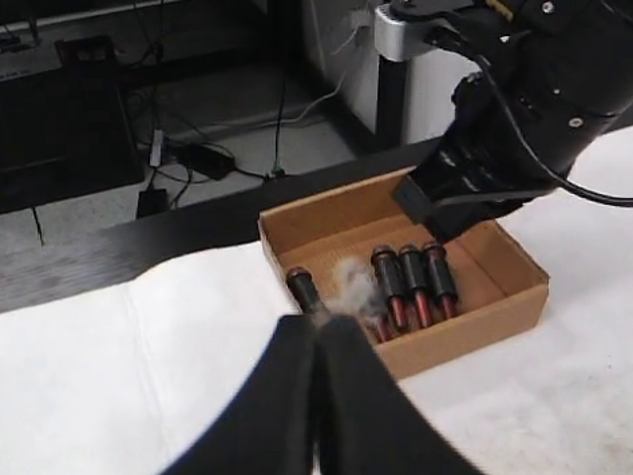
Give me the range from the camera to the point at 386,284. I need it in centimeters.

51.4 cm

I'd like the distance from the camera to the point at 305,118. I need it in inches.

82.1 in

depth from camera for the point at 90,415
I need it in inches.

17.9 in

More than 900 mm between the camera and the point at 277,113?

Yep

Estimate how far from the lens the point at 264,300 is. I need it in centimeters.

53.1 cm

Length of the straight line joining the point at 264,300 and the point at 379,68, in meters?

1.279 m

